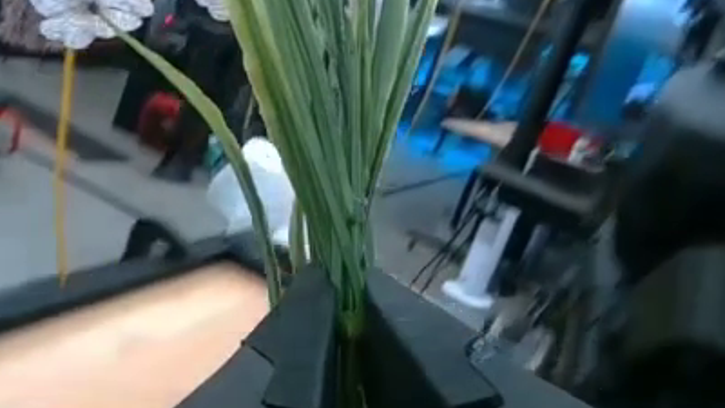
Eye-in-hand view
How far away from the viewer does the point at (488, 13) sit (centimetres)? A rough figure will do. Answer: Maybe 526 centimetres.
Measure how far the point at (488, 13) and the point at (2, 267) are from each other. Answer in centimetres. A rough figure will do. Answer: That's roughly 446 centimetres.
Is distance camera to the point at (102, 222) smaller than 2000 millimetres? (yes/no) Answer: No
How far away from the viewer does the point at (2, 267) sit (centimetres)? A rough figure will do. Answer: The point at (2, 267) sits about 200 centimetres away.
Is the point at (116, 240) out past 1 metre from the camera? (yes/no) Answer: Yes
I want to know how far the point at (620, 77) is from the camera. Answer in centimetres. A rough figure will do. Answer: That's 111 centimetres.
